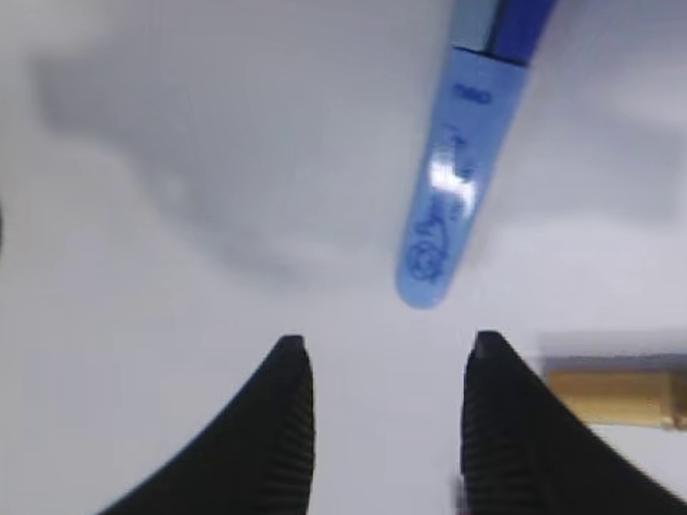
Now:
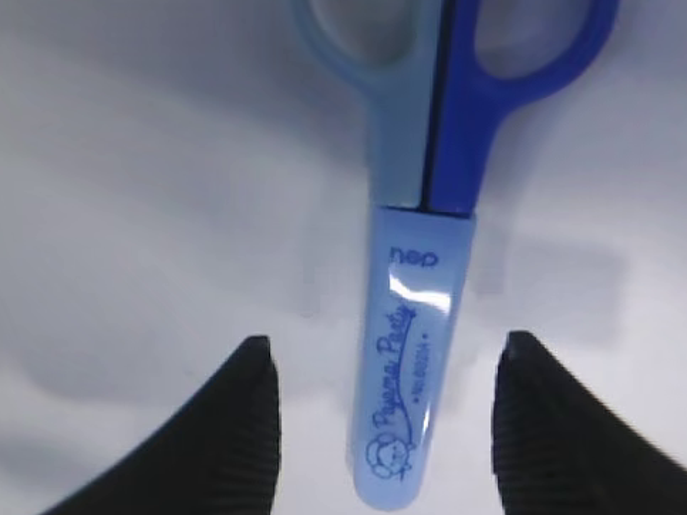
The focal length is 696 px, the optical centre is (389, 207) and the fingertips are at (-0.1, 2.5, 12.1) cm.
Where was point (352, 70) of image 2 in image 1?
out of view
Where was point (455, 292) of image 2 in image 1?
[503, 131]
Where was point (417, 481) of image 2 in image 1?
[445, 288]
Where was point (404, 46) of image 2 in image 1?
out of view
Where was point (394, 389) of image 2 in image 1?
[437, 206]
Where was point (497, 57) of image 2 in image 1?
out of view
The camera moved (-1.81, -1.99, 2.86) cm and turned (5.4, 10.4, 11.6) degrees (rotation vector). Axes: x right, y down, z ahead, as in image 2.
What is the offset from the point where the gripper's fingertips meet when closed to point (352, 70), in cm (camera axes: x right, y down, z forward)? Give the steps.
Match in image 1: out of view, so can't triangulate
Estimated depth ≈ 11.8 cm
Right of the camera = (x - centre x) × depth / focal length = (352 - 389) × 11.8 / 696 = -0.6 cm
Down from the camera = (y - centre y) × depth / focal length = (70 - 207) × 11.8 / 696 = -2.3 cm
Offset = (right, down, depth) - fingertips = (-0.6, -2.3, 11.8) - (-0.1, 2.5, 12.1) = (-0.5, -4.8, -0.3) cm
Would the fingertips close on that exact spot? no
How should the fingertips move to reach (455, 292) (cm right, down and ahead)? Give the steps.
Match in image 1: (503, 131)
Lens distortion: small
With the camera's turn undone = (503, 131) rotated by (-5.4, -10.4, -11.6) degrees = (365, 189)
Disparity in y = 189 - 292 = -103 px
Pixels from centre = 189 - 207 = -18 px
Depth = (focal length × move down - pixels from centre × move ahead) / disparity = (696 × (-1.99) - (-18) × 2.86) / (-103) = (-1385.04 - (-51.48)) / (-103) = -1333.56 / (-103) = 12.9 cm
Right of the camera = (x - centre x) × depth / focal length = (455 - 389) × 12.9 / 696 = 1.2 cm
Down from the camera = (y - centre y) × depth / focal length = (292 - 207) × 12.9 / 696 = 1.6 cm
Offset = (right, down, depth) - fingertips = (1.2, 1.6, 12.9) - (-0.1, 2.5, 12.1) = (1.3, -0.9, 0.8) cm
Would the fingertips close on that exact spot? maybe
